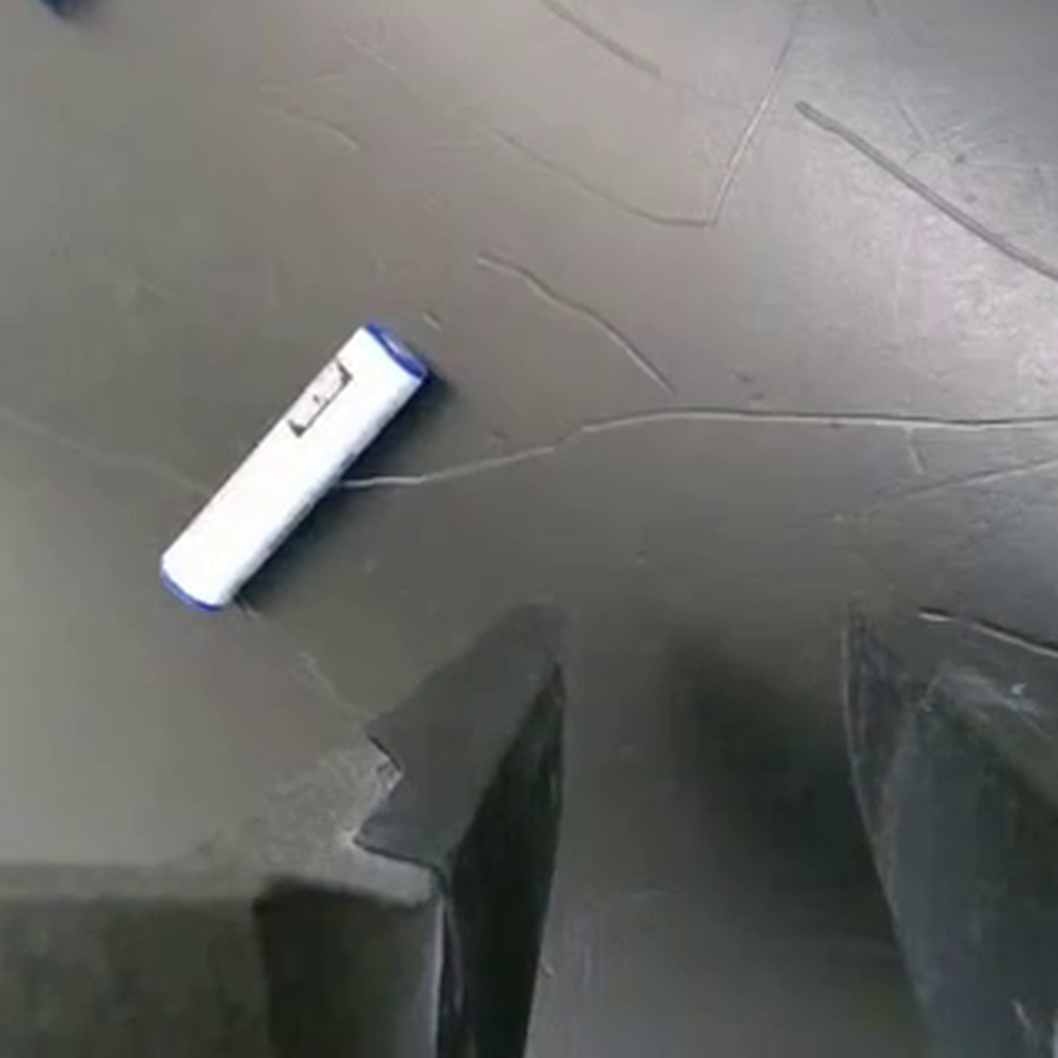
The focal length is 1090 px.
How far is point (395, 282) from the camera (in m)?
0.147
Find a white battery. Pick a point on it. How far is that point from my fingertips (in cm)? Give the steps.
Where the fingertips would meet: at (694, 650), depth ≈ 10.9 cm
White battery: at (362, 388), depth ≈ 13.4 cm
Ahead = object depth − fingertip depth = 13.4 − 10.9 = 2.5 cm
Right of the fingertips ≈ -3.9 cm
Down from the fingertips ≈ -2.8 cm
Straight-line distance = √(ahead² + right² + down²) = √(2.5² + (-3.9)² + (-2.8)²) = 5.4 cm
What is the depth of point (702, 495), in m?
0.128
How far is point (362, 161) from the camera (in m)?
0.151
